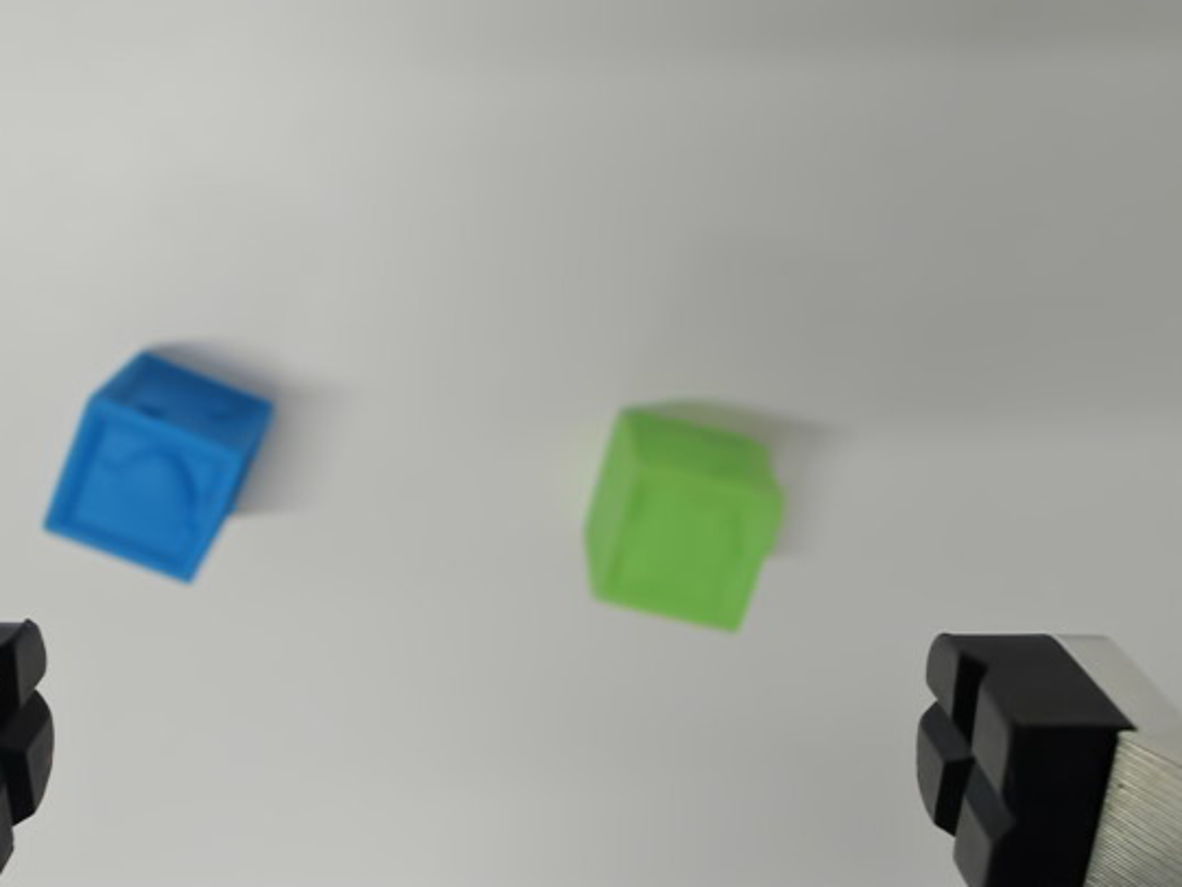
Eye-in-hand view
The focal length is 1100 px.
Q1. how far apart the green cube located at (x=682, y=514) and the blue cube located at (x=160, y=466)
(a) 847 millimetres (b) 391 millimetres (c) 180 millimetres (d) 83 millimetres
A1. (c)

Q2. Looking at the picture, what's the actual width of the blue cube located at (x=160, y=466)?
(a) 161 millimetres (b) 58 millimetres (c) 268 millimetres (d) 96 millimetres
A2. (b)

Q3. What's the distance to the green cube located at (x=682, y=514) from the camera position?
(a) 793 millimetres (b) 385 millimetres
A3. (b)

